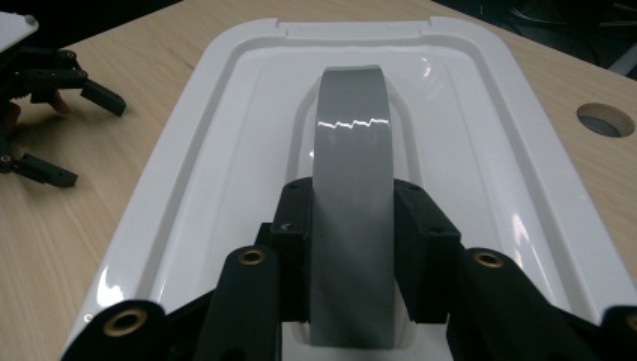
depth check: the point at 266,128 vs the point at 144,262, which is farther The point at 266,128
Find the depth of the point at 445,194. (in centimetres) About 16.3 cm
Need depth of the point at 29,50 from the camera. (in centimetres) About 29.7 cm
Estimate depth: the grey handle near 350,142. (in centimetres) About 9.9 cm
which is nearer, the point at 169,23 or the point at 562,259 The point at 562,259
